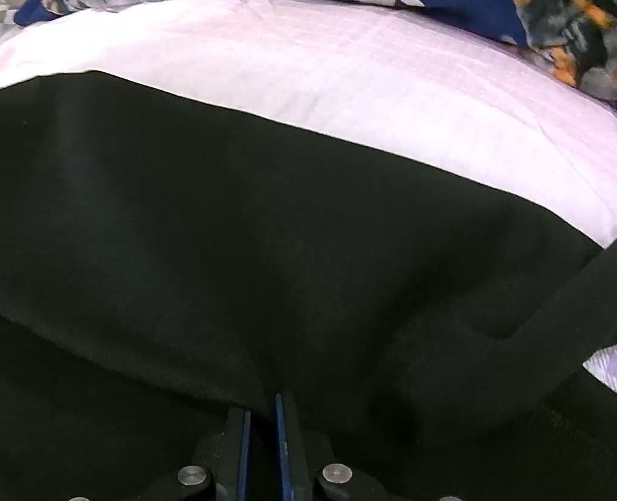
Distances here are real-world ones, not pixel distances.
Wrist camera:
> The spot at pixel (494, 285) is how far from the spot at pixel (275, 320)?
approx. 9.9 centimetres
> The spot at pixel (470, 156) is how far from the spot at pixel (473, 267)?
approx. 7.9 centimetres
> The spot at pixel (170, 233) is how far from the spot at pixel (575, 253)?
approx. 20.4 centimetres
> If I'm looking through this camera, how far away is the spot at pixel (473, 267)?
approx. 15.6 centimetres
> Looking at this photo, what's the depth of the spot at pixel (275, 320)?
approx. 14.0 centimetres
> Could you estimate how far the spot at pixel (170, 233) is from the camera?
approx. 15.7 centimetres
